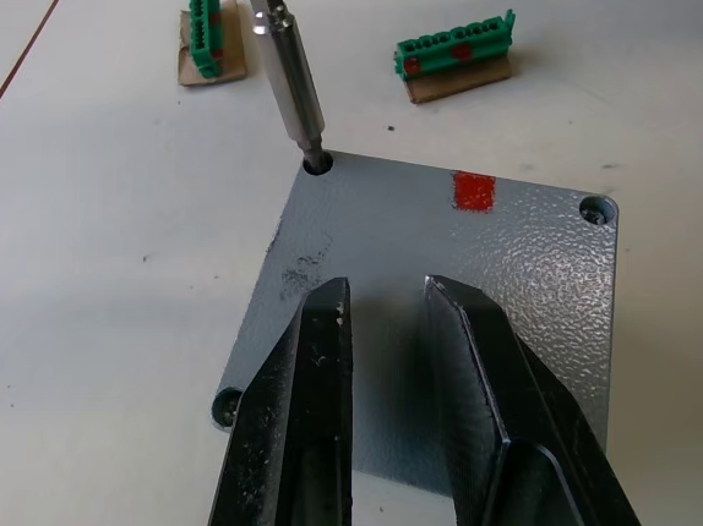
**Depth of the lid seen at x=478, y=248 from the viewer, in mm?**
109 millimetres

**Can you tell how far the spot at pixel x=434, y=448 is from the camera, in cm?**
8.9 centimetres

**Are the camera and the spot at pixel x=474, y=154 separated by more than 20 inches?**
No

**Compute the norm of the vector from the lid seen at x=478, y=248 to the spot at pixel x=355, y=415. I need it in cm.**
4.5 centimetres

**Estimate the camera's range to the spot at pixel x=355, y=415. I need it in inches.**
3.7 inches

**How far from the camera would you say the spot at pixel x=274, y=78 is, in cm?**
9.7 centimetres

